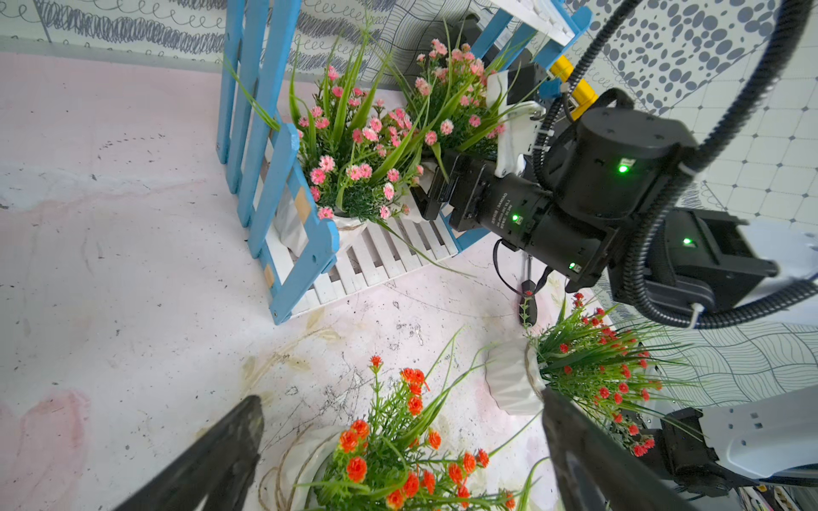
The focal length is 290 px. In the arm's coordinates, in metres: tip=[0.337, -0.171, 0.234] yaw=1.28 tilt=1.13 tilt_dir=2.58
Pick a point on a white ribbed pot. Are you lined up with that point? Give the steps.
White ribbed pot: pixel (515, 382)
Going straight down, the gripper lands at: (281, 439)
Offset right in the picture ≈ 0.260 m
Offset up in the picture ≈ 0.060 m
Picture right, in the arm's axes = (cos(yaw), sin(yaw)) = (cos(1.28), sin(1.28)) = (0.287, 0.958)
Picture up, in the arm's axes = (-sin(yaw), cos(yaw)) = (-0.958, 0.287)
Move = offset right * picture right + offset up * picture up = 0.260 * (0.287, 0.958) + 0.060 * (-0.958, 0.287) = (0.017, 0.266) m
Goal = tip + move = (0.337, -0.171) + (0.017, 0.266) = (0.354, 0.095) m
Distance to move = sqrt(0.017^2 + 0.266^2) = 0.267 m
Lined up (within 0.02 m)? 0.267 >= 0.02, so no
